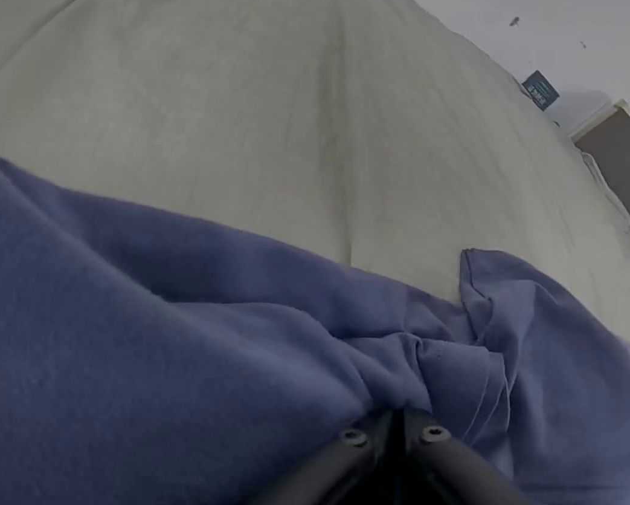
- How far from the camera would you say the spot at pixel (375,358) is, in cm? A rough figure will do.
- 11 centimetres.
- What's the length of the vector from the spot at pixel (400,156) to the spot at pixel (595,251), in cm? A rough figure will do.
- 45 centimetres.
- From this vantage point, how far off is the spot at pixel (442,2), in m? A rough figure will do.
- 0.86 metres.
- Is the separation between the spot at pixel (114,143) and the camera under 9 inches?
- Yep.
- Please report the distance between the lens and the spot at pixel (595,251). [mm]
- 419 millimetres.
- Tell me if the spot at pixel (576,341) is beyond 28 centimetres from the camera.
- Nope.
